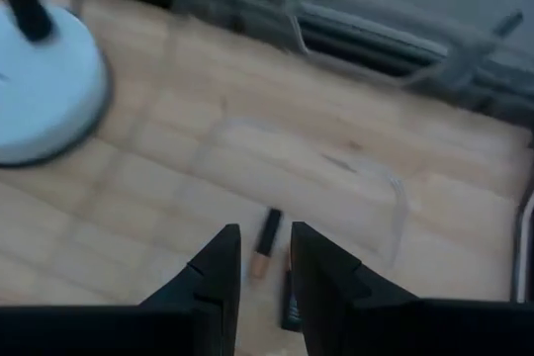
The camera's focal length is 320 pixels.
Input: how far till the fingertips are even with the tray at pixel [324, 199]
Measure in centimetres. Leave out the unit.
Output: 10.3
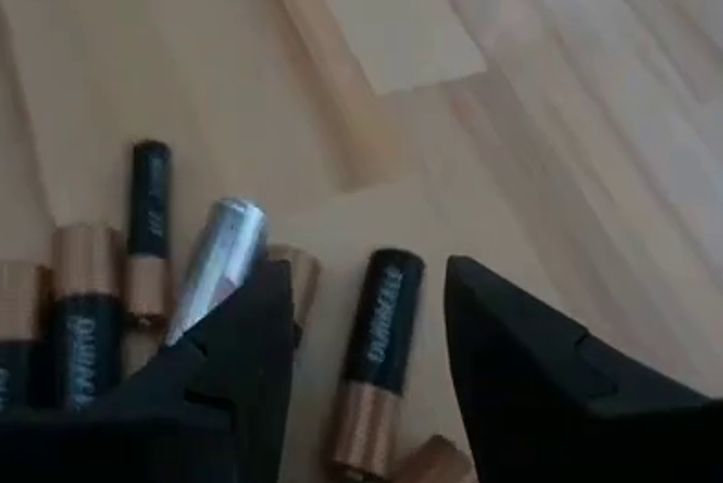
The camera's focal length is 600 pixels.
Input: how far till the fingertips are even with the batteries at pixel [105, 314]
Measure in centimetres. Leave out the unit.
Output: 0.6
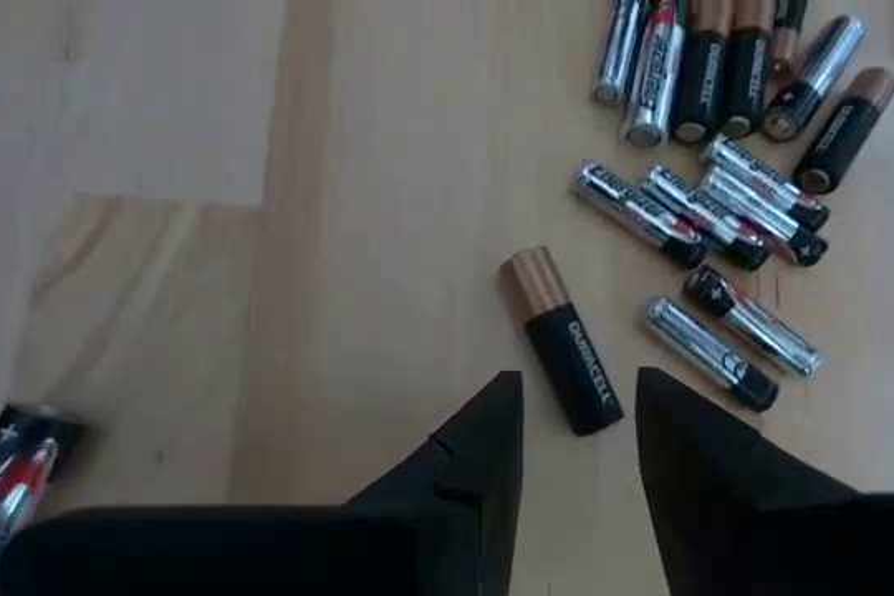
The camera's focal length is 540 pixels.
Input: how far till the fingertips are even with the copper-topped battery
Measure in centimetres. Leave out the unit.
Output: 2.8
